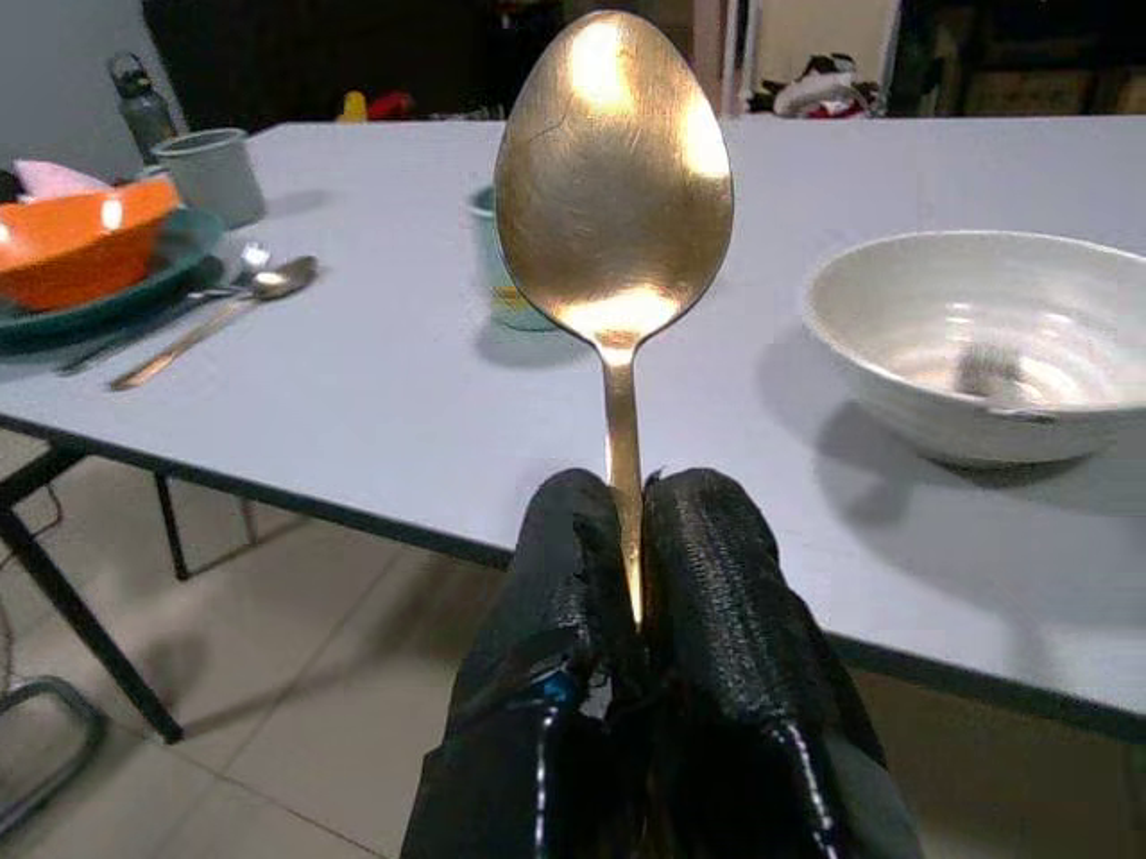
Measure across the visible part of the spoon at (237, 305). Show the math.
True size ≈ 17.1 cm
Opposite edges: (114, 380), (315, 259)
Size in the image = sqrt((315 - 114)^2 + (380 - 259)^2) = 235 px
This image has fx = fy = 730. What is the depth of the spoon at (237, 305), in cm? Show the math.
Distance from the camera = focal length * true size / size in the image = 730 * 17.1 / 235 = 53.1 cm
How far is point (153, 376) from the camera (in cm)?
47.8
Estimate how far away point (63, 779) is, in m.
0.95
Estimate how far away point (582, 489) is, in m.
0.09
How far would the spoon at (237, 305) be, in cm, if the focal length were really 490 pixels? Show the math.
Distance from the camera = focal length * true size / size in the image = 490 * 17.1 / 235 = 35.7 cm
